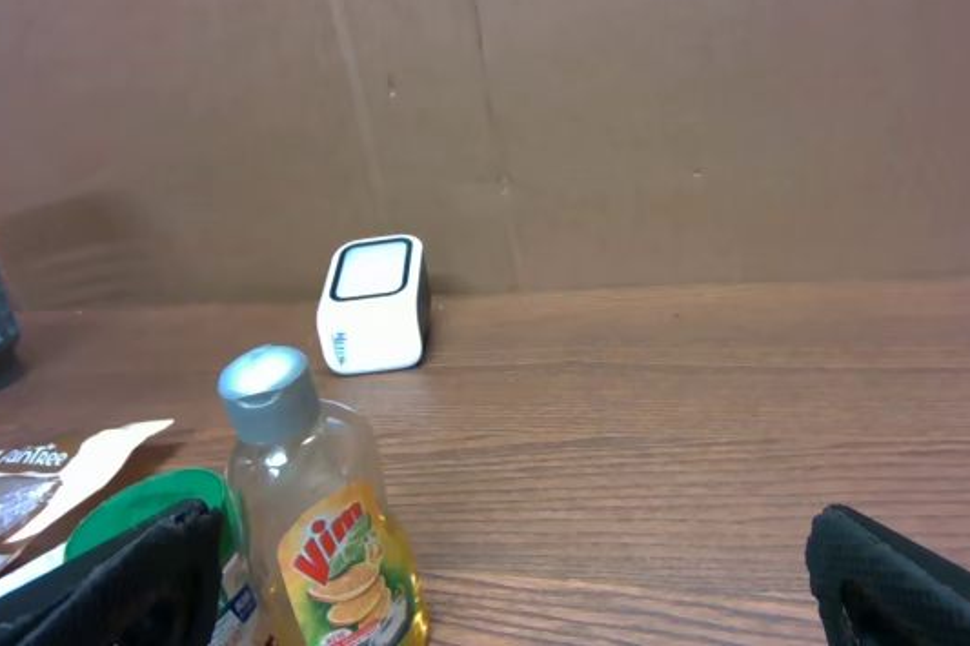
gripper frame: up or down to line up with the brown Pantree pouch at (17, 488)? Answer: Down.
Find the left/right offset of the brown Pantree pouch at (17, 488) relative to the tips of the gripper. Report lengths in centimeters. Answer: 33.5 cm left.
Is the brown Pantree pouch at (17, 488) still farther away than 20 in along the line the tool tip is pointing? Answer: No.
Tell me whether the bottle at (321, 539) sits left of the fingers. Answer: Yes.
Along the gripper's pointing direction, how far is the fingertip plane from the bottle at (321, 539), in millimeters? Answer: 97 mm.
